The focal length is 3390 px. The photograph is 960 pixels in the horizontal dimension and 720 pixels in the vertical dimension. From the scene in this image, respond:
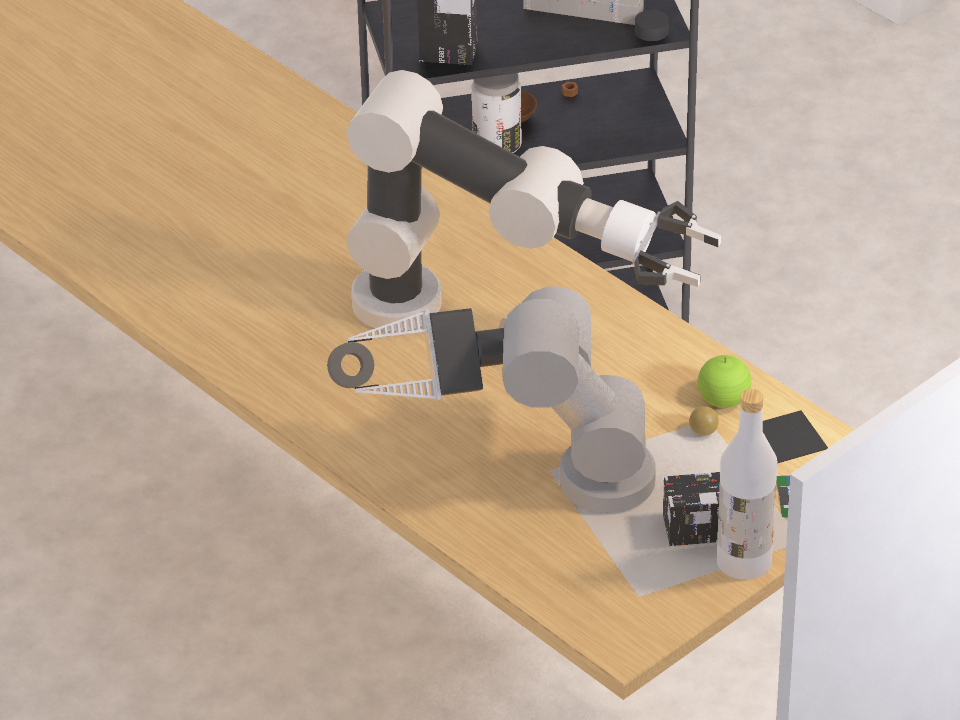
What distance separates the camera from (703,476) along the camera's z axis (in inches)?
185.27

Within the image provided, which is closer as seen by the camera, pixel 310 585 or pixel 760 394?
pixel 760 394

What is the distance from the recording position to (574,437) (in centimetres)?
469.8

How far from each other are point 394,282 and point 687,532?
2.124ft

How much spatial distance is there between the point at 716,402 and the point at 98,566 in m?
1.310

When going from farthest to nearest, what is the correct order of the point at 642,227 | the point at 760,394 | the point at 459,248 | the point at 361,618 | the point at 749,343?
the point at 749,343, the point at 361,618, the point at 459,248, the point at 642,227, the point at 760,394

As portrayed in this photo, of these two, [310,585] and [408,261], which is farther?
[310,585]

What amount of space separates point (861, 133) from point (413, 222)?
1843 mm

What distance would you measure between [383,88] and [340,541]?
1.122 m

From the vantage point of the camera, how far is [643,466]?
15.688 feet

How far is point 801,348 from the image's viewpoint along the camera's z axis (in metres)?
6.115

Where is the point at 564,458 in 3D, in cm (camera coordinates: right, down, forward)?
(12.0, 13.9, 479.7)

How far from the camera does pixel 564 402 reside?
466.3cm

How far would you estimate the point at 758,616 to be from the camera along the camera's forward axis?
559.5 cm

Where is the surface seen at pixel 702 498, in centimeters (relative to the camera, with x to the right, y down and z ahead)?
(30.7, 19.1, 467.2)

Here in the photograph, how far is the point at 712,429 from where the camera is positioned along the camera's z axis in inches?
191.34

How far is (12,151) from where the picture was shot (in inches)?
213.78

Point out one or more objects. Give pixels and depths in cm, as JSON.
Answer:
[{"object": "ball", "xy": [703, 421], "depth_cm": 485.2}]
